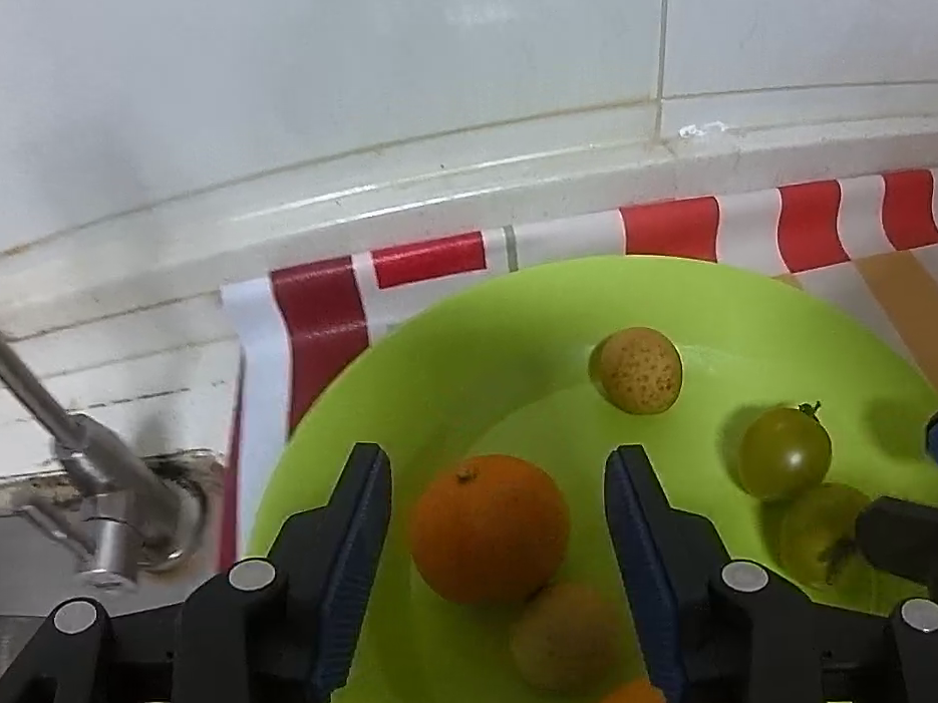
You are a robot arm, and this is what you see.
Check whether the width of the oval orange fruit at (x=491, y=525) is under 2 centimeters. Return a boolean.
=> false
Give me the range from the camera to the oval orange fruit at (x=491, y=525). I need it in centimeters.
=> The depth is 13.1 centimeters.
